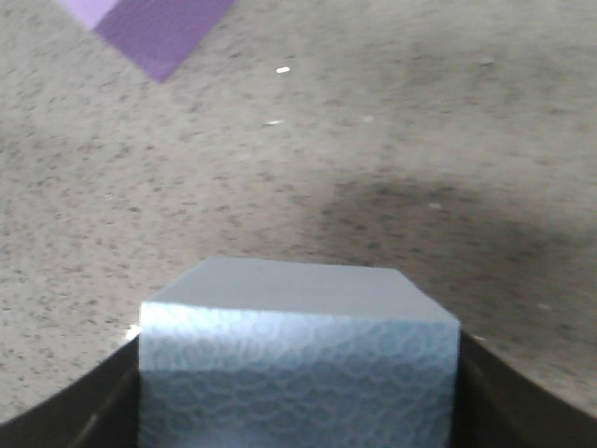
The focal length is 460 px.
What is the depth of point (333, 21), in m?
0.222
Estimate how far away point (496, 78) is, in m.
0.211
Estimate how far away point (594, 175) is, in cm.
20.3
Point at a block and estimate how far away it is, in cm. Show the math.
Position in the image: (264, 354)
Edge pixels: (140, 352), (457, 352)
Apparent span = 457 - 140 = 317 px
Real span ~ 5.9 cm
Depth = focal length * real span / apparent span = 460 * 5.9 / 317 = 8.6 cm
